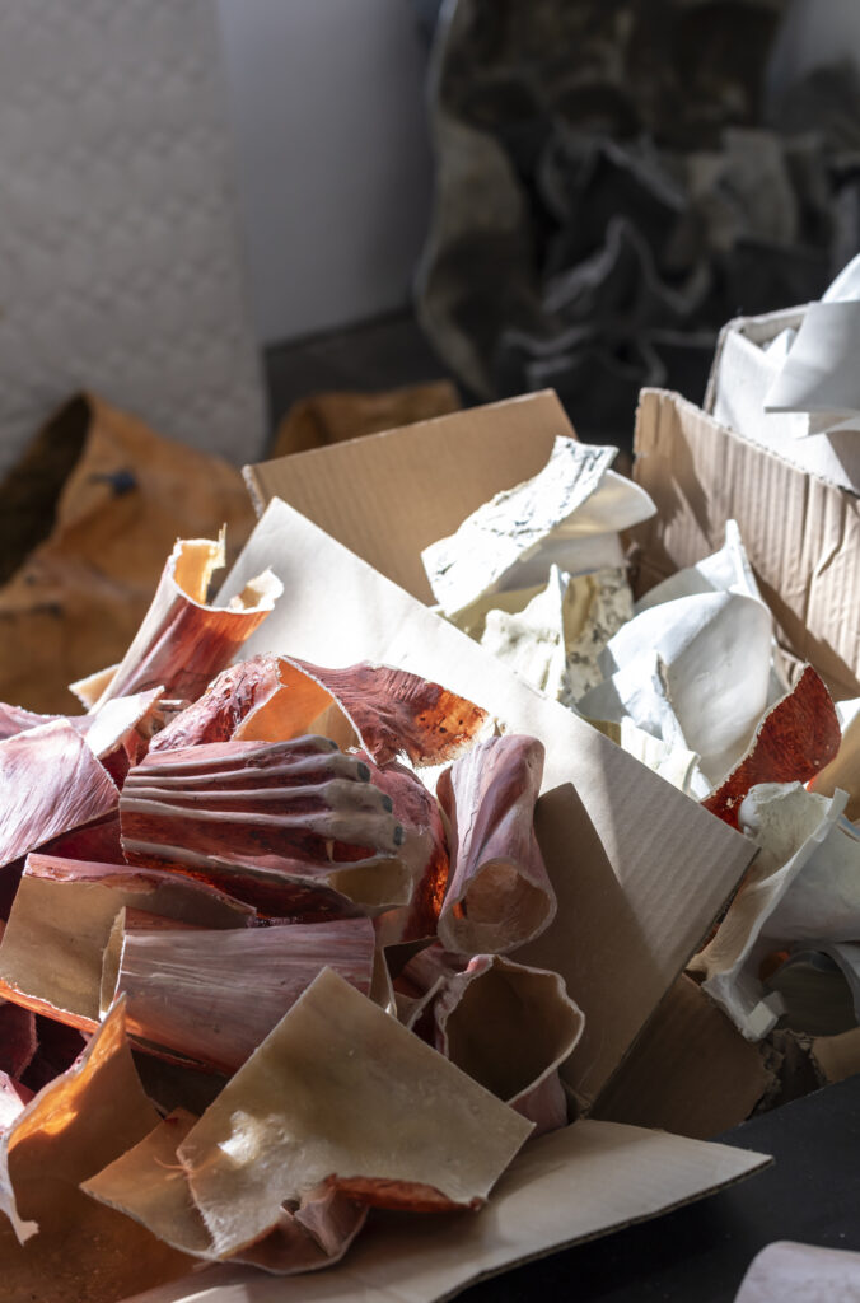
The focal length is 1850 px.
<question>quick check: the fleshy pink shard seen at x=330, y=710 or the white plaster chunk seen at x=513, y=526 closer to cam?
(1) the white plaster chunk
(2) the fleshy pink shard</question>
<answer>2</answer>
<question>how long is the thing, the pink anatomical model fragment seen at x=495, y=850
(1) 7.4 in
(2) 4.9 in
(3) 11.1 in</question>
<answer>2</answer>
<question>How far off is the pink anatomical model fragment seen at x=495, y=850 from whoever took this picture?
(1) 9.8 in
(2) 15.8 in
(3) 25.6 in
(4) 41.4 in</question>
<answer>4</answer>
